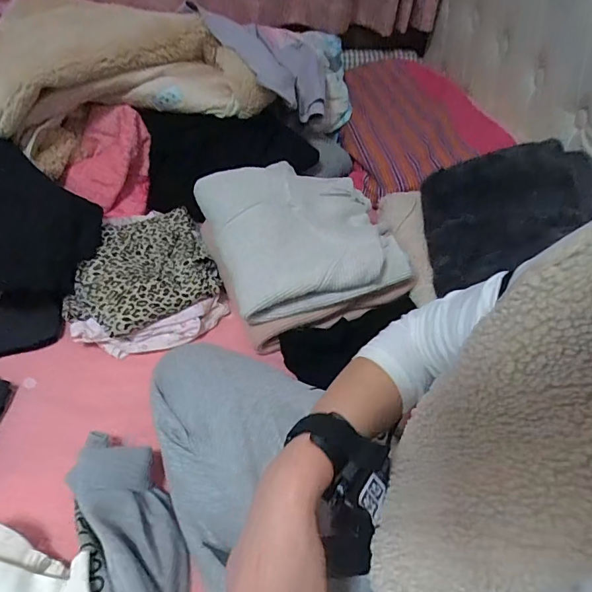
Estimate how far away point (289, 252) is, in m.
0.699
